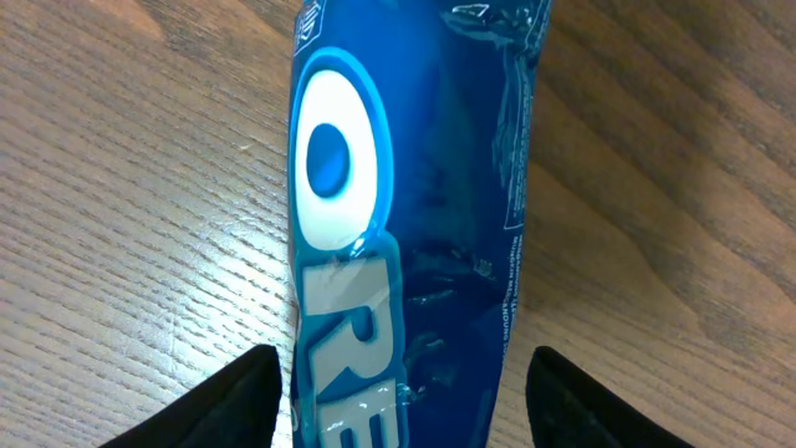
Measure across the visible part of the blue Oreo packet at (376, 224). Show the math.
Real size ~ 4.2 cm
Opposite edges: (290, 224), (522, 224)
Size in the image = 522 - 290 = 232 px
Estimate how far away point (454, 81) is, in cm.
6.2
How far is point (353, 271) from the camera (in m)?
0.065
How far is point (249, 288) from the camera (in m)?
0.108
